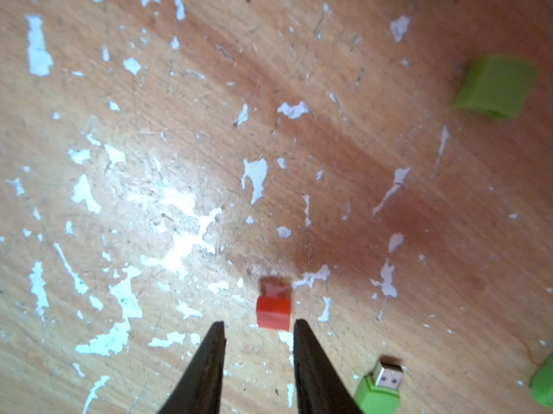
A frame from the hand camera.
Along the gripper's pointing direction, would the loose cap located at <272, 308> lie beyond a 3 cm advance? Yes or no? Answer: No.
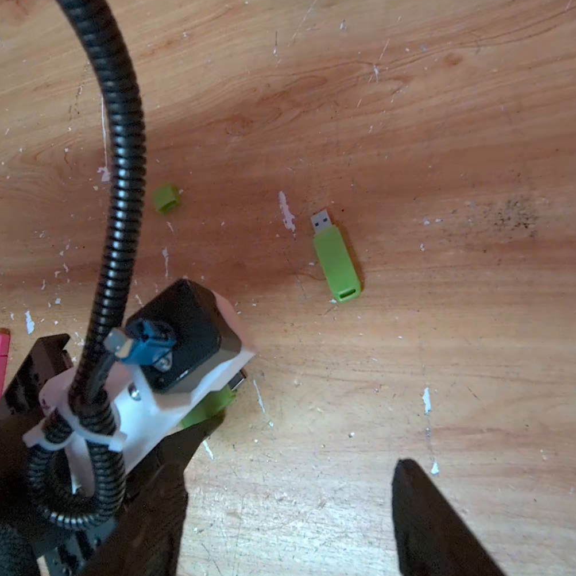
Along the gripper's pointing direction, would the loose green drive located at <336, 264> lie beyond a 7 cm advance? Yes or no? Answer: Yes.
